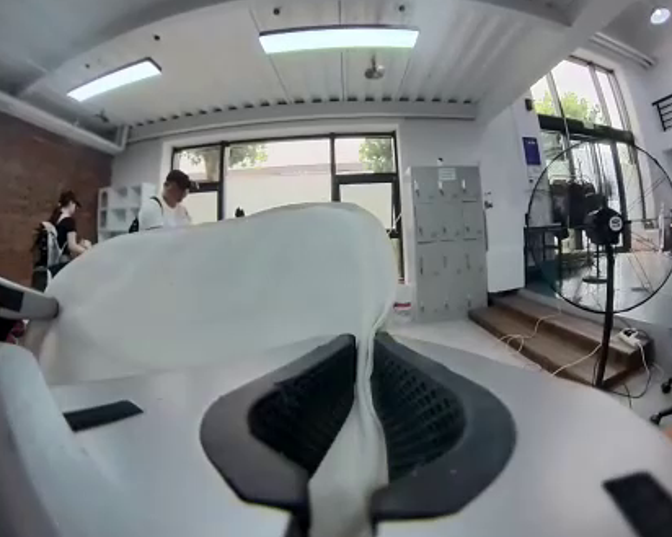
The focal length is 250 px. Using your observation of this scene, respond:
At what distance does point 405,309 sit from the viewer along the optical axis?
141.76 inches

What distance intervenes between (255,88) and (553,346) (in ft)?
15.90

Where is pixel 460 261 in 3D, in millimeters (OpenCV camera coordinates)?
(1770, -40, 3305)

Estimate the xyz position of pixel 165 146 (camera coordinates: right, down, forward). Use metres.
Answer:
(-3.235, -2.060, 3.800)

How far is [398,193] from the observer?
13.390 ft

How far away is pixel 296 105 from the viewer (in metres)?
3.44

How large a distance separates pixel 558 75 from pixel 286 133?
21.960 ft

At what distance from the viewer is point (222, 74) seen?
251.3 centimetres

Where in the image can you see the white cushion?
[229,283]

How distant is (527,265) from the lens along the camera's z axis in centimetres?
351.3

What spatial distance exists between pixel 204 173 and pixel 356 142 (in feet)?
9.41

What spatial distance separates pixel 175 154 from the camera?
409.4 centimetres

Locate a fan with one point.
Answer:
(604,224)

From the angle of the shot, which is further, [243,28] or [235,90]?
[235,90]

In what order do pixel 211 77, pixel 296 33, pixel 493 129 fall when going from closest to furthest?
pixel 296 33 < pixel 211 77 < pixel 493 129

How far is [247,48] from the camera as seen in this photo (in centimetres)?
206.9

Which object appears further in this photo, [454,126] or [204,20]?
[454,126]

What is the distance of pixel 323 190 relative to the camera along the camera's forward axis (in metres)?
4.12

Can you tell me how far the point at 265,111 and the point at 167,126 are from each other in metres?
1.90
